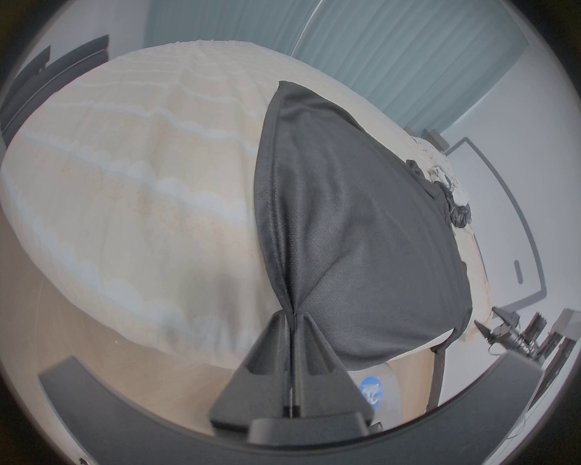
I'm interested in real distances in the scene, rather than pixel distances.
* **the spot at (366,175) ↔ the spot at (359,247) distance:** 0.123 m.
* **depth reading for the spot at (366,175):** 0.207 m.
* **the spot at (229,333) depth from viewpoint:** 0.078 m.
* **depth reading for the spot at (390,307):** 0.134 m.
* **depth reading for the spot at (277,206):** 0.123 m.
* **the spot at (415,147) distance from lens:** 0.785 m.
